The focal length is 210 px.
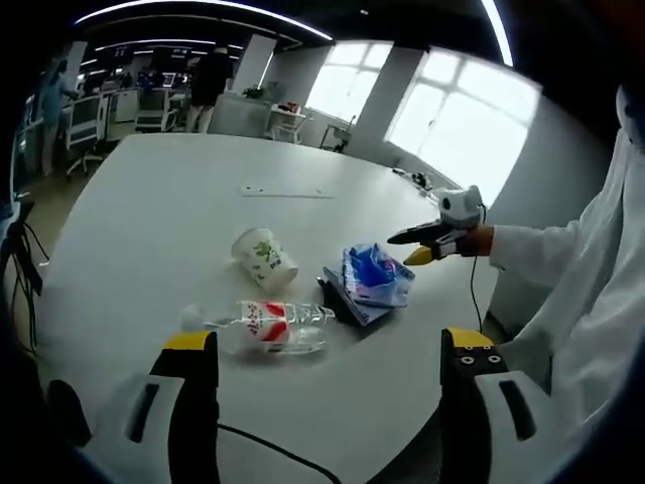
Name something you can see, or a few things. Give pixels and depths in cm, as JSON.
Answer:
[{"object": "white tabletop", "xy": [151, 202], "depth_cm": 32.3}, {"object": "blue packet", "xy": [376, 274], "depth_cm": 33.5}, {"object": "plastic bottle", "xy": [264, 325], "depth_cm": 19.4}, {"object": "paper cup", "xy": [264, 258], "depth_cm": 27.1}]

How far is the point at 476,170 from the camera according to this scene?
6.248 feet

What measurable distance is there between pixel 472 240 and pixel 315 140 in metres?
3.897

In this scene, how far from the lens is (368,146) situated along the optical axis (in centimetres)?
297.7

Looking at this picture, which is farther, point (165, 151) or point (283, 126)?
point (283, 126)

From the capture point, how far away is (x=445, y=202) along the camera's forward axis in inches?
14.35

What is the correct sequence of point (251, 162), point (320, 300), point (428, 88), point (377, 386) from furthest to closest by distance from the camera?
point (428, 88) → point (251, 162) → point (320, 300) → point (377, 386)

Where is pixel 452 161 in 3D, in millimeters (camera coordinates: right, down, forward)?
(1473, -934, 2119)

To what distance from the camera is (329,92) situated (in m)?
3.505

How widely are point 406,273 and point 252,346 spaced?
336mm

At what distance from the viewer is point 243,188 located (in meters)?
0.502

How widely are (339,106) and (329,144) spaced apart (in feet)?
3.050

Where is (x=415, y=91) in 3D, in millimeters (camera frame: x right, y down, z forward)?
(1213, -2080, 2260)

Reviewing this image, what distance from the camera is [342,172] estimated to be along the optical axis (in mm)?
943

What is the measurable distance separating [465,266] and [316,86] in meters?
4.640

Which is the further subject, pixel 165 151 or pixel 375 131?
pixel 375 131

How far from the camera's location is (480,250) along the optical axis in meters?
0.336

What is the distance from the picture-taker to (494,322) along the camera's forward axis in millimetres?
1896
